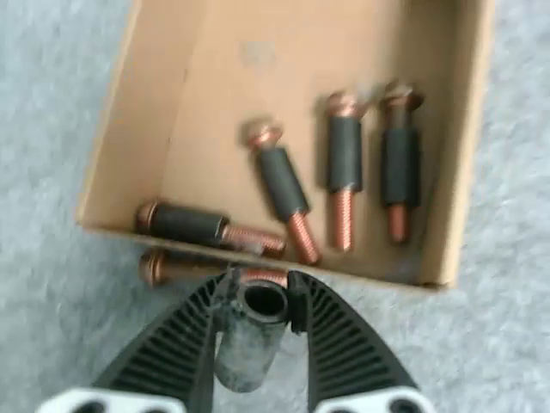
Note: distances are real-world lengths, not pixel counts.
straight-line distance point (96, 31) to point (56, 285): 15.9 cm
camera range to point (96, 31): 24.8 cm
depth at point (56, 285): 21.5 cm
depth at point (527, 326): 16.6 cm
